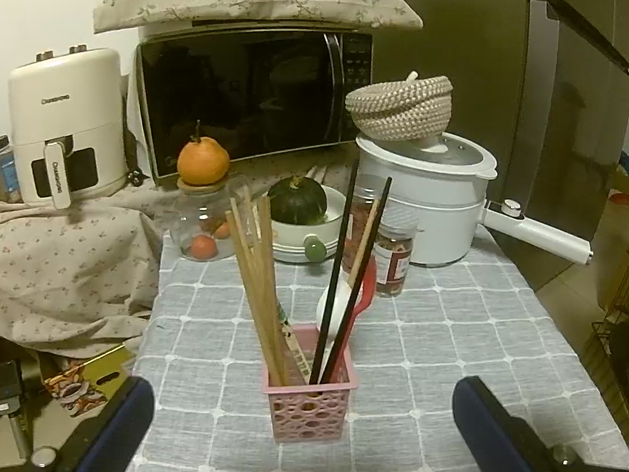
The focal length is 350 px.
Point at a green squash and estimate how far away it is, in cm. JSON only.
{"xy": [296, 198], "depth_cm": 53.6}
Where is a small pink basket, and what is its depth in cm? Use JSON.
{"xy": [312, 411], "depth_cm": 29.6}
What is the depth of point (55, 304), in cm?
55.4
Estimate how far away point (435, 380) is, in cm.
38.8
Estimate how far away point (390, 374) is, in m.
0.397
